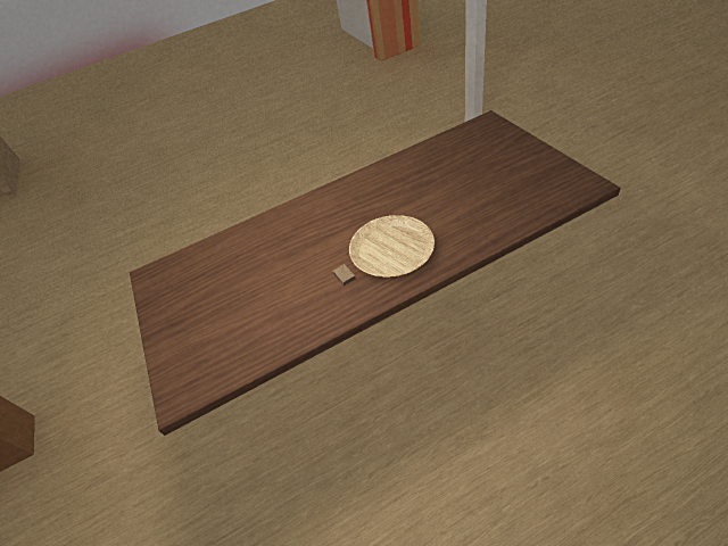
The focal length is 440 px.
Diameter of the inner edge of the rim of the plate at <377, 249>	0.22 m
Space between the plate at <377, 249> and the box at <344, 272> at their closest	0.02 m
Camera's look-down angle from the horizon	48°
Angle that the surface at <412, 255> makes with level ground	0°
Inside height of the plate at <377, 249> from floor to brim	0.02 m
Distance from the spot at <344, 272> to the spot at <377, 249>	0.11 m
